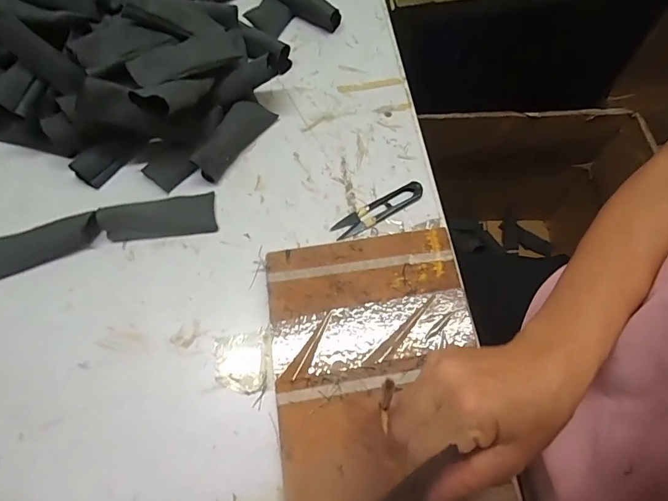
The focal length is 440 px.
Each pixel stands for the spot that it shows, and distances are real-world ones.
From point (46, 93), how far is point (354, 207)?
32.8cm

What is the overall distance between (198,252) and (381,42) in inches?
12.95

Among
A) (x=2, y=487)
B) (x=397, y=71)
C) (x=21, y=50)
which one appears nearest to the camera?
(x=2, y=487)

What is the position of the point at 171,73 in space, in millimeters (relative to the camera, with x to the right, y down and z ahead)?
(-155, -171, 438)

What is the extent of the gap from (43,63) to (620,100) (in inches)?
38.57

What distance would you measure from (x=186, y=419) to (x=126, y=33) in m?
0.377

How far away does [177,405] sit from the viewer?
0.387 m

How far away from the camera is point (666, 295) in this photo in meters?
0.231

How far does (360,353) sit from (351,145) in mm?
228

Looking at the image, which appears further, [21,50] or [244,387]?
[21,50]

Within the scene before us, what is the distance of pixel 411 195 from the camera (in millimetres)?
449

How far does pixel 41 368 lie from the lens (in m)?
0.414

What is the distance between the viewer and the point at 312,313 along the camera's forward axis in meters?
0.400

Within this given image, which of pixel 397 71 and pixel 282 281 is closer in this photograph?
pixel 282 281

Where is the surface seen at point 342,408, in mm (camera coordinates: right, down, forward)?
(8, 132, 365)

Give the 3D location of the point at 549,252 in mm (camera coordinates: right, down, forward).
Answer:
(595, 6, 1158)

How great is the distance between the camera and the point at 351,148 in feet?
1.570

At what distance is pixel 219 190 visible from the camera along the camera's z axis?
46.5 cm

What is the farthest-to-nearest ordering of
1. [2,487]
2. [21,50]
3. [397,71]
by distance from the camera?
[397,71] > [21,50] > [2,487]

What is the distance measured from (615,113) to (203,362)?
2.727 ft

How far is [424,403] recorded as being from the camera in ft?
0.757

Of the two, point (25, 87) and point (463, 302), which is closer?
point (463, 302)

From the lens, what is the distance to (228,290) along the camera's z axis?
1.402 feet
